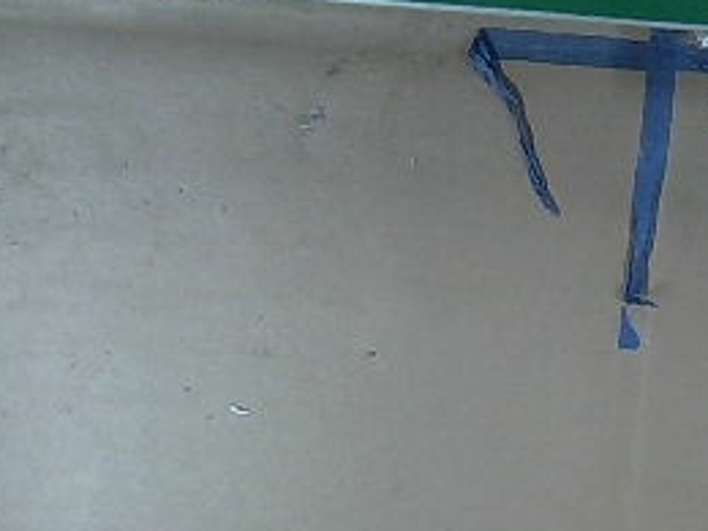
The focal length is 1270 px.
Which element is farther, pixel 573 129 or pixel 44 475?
pixel 44 475

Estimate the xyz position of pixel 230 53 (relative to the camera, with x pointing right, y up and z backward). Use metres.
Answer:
(-0.040, 0.070, -0.448)

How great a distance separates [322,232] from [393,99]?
5.2 cm

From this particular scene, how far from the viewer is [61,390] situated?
0.473 m

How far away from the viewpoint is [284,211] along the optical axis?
45.4cm

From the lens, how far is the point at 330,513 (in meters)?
0.469

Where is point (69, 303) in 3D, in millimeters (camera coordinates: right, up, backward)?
(-99, -14, -468)

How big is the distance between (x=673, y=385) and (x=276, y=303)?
145 millimetres

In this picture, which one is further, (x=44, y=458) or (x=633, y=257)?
(x=44, y=458)

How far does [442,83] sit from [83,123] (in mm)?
123

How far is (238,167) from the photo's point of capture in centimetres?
45.3

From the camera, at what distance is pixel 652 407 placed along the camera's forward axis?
44.8 cm

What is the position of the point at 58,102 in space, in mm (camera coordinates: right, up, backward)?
(-98, 54, -457)

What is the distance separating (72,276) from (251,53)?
10.1 cm

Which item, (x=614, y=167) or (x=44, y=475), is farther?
(x=44, y=475)

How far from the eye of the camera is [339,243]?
1.487ft

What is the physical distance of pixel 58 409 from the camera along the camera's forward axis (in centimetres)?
47.5

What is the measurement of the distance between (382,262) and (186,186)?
7.2cm

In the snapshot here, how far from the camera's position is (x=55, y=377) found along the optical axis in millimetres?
473

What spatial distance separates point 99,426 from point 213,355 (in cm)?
5.0

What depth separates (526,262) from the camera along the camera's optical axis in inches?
17.56
